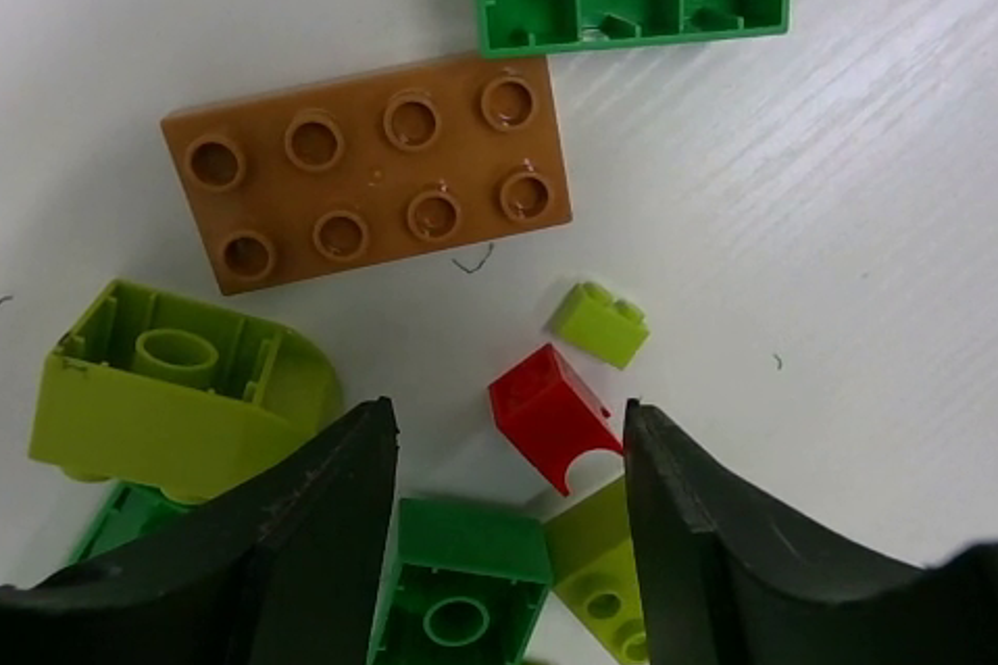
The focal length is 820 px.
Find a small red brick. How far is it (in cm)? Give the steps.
Pixel: (551, 417)
Endpoints: (511, 369), (582, 454)
Span in the image = √((582 - 511)² + (454 - 369)²) = 111 px
Physical span ≈ 2.2 cm
Depth = focal length × physical span / span in the image = 820 × 2.2 / 111 = 16.3 cm
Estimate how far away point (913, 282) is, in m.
0.17
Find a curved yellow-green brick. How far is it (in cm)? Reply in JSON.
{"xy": [171, 390], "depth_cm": 12.5}
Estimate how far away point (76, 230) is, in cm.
14.2
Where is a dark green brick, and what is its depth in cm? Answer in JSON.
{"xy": [463, 588], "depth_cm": 16.3}
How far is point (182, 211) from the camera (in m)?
0.14
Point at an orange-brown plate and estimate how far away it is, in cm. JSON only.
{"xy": [365, 171], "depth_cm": 13.6}
